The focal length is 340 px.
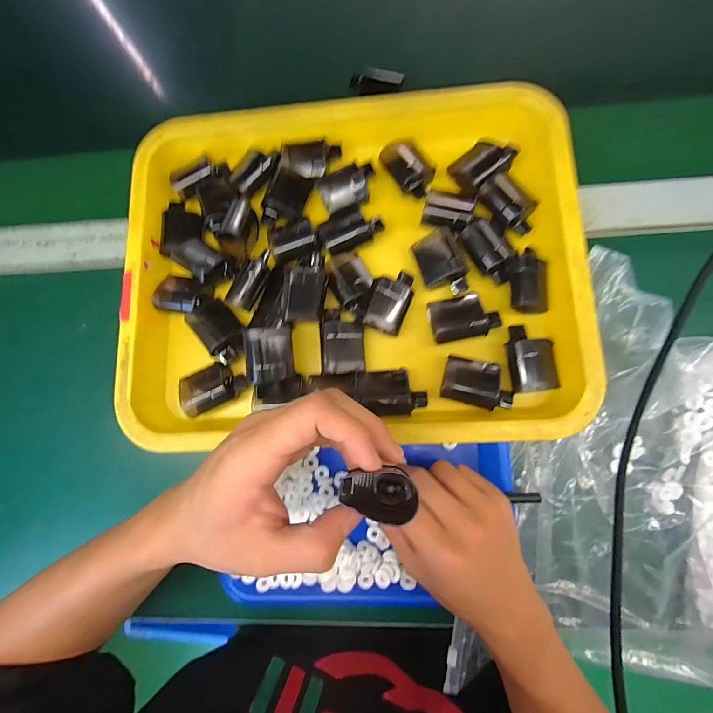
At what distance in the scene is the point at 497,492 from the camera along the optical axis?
0.257 meters

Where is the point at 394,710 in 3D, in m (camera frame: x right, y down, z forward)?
(0.028, 0.264, 0.256)

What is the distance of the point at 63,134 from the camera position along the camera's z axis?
3.518ft

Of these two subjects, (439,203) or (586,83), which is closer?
(439,203)

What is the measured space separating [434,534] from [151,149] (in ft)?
1.319

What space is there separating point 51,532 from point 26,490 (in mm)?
63

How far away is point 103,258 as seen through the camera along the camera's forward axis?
382 millimetres

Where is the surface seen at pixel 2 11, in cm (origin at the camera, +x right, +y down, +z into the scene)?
(-84.3, -82.2, 82.0)

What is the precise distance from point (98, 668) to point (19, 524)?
233 mm

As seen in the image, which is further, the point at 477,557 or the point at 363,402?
the point at 363,402

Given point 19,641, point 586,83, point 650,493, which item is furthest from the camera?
point 586,83

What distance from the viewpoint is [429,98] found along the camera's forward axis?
31.4cm

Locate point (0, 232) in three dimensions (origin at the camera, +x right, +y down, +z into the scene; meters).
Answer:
(-0.409, -0.142, 0.396)

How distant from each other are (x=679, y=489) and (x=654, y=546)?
2.02 inches

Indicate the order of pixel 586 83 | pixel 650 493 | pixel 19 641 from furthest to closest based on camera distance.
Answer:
pixel 586 83 > pixel 650 493 > pixel 19 641

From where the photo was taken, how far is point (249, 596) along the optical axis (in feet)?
0.938

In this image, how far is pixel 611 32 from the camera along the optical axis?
36.9cm

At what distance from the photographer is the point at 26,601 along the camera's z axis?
227 millimetres

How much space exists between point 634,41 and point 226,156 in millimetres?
435

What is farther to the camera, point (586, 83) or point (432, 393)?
point (586, 83)

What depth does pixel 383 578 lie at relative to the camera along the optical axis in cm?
28.5

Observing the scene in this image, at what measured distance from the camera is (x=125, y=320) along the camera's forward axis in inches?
11.56

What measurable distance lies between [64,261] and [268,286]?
258 mm
